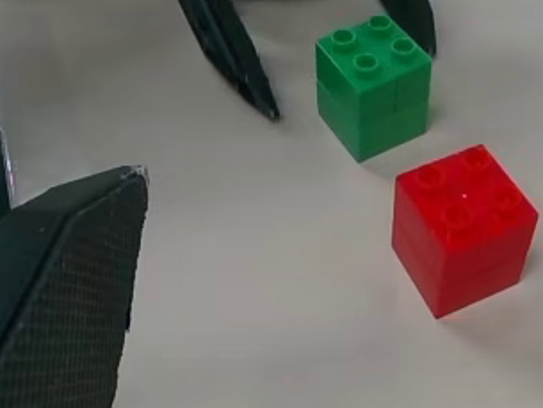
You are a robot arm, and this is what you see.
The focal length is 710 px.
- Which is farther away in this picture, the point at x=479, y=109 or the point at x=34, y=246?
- The point at x=479, y=109 is more distant.
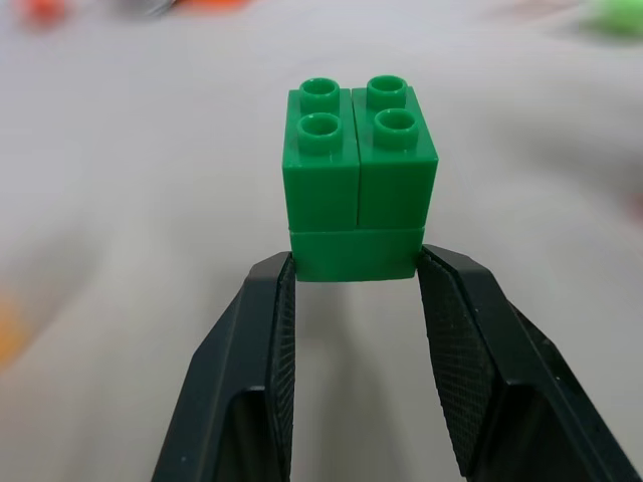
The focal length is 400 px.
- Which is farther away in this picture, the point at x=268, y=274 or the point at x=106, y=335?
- The point at x=106, y=335 is more distant.
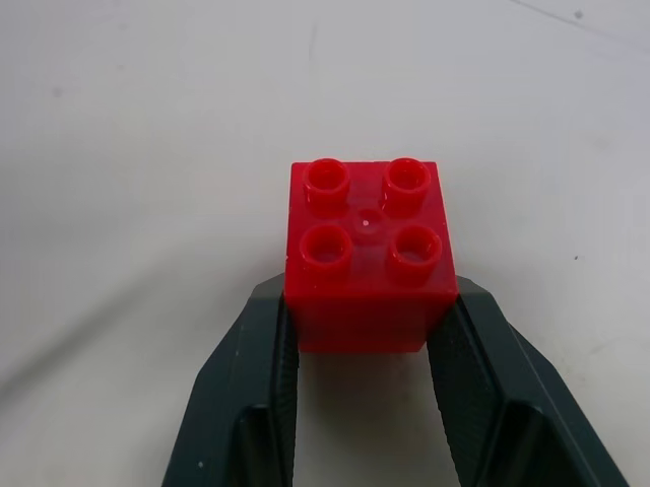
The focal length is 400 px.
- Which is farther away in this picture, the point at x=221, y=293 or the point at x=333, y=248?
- The point at x=221, y=293 is more distant.
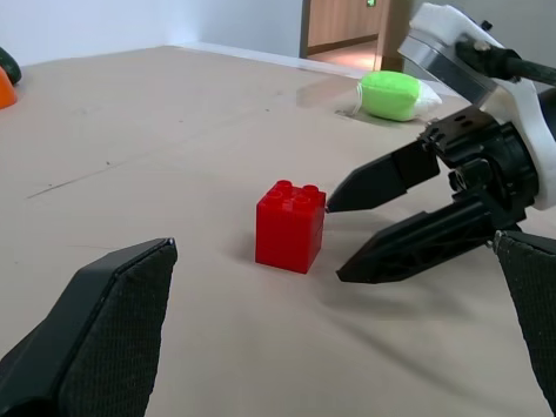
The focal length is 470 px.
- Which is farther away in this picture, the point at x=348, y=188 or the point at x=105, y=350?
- The point at x=348, y=188 is more distant.
